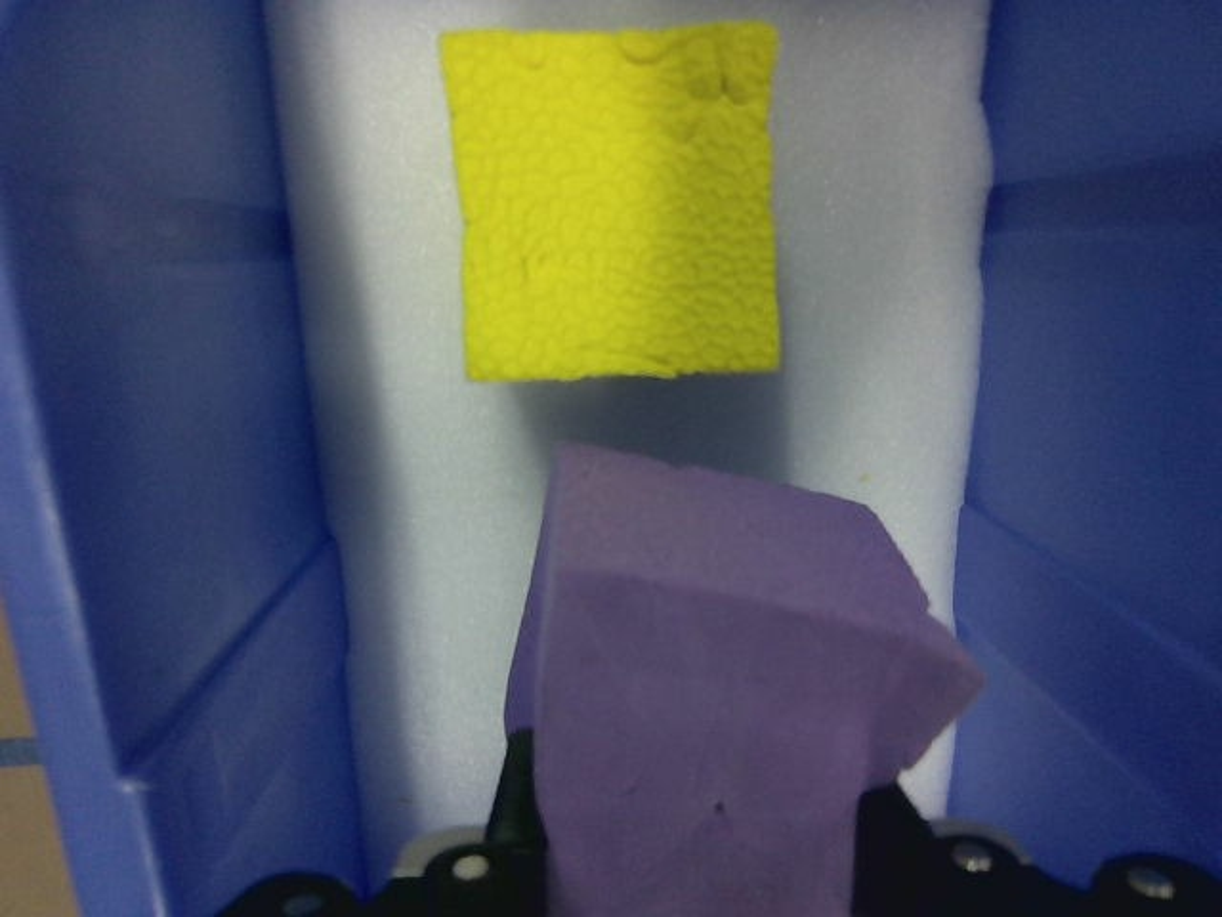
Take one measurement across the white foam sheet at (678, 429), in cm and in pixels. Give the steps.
True size ≈ 16.8 cm
Edge pixels: (322, 438), (969, 422)
Size in pixels = √((969 − 322)² + (438 − 422)²) = 647 px
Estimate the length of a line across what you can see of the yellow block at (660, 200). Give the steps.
True size ≈ 5.4 cm
Edge pixels: (463, 207), (771, 197)
Size in pixels = √((771 − 463)² + (207 − 197)²) = 308 px
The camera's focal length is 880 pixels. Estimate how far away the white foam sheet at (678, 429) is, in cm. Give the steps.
Depth = focal length × true size / size in pixels = 880 × 16.8 / 647 = 22.9 cm
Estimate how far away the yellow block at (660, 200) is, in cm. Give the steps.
Depth = focal length × true size / size in pixels = 880 × 5.4 / 308 = 15.4 cm
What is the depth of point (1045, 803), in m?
0.21
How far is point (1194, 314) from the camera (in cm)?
15.3
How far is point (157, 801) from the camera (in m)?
0.14
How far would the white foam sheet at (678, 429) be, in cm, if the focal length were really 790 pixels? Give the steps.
Depth = focal length × true size / size in pixels = 790 × 16.8 / 647 = 20.5 cm
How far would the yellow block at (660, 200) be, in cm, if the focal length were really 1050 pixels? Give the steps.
Depth = focal length × true size / size in pixels = 1050 × 5.4 / 308 = 18.4 cm
